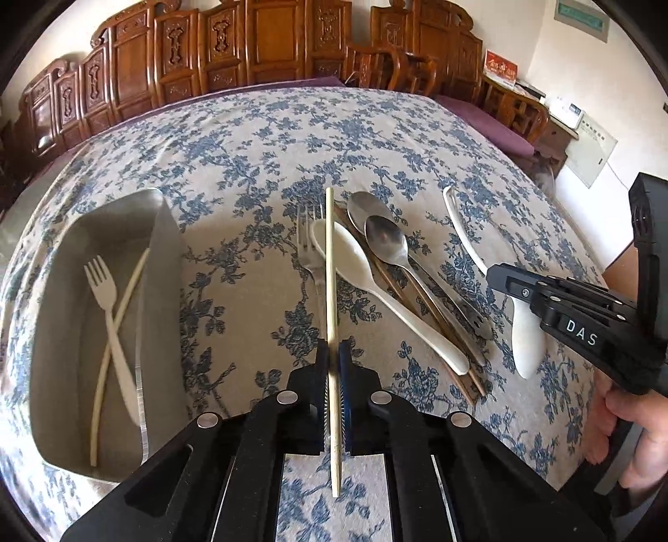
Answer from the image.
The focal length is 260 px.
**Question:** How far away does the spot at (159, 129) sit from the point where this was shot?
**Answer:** 35 cm

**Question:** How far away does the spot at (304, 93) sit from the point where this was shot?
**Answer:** 46 cm

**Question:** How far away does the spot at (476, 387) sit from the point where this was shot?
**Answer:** 15 cm

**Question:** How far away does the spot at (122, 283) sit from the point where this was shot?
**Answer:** 17 cm

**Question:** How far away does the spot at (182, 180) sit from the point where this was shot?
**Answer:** 25 cm

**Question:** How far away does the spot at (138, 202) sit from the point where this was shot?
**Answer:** 16 cm

